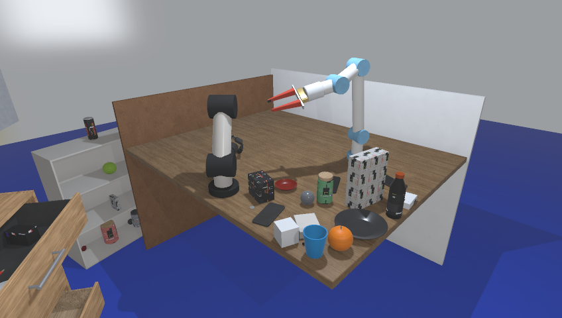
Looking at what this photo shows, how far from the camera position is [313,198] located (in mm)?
1227

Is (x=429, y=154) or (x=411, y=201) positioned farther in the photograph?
(x=429, y=154)

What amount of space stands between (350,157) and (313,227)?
1.031 ft

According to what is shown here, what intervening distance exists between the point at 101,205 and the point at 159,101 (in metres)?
0.869

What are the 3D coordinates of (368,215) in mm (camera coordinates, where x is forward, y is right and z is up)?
(1152, 320, -207)

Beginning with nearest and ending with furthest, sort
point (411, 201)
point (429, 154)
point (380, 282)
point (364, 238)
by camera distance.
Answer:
point (364, 238), point (411, 201), point (429, 154), point (380, 282)

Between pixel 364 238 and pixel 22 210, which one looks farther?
pixel 22 210

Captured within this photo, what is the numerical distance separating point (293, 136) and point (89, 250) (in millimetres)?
1547

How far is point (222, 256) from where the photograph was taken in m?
2.041

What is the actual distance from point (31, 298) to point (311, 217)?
0.873 m

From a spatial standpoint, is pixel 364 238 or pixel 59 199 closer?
pixel 364 238

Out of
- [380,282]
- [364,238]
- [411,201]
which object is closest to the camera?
[364,238]

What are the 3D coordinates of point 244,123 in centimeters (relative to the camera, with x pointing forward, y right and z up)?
(222.5, -25.5, 25.0)

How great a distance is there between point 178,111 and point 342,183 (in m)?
1.159

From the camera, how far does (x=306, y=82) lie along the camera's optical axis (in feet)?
7.421

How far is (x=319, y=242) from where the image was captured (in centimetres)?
93.4

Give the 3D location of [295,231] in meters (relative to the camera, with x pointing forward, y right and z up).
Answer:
(1.014, 0.046, -0.233)

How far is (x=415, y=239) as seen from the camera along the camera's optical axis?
2017 millimetres

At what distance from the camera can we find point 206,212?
2380 mm

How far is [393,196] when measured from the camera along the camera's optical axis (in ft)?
3.680

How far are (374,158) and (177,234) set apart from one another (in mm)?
1623

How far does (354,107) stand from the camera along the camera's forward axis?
151.1 centimetres

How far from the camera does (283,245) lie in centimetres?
101.6
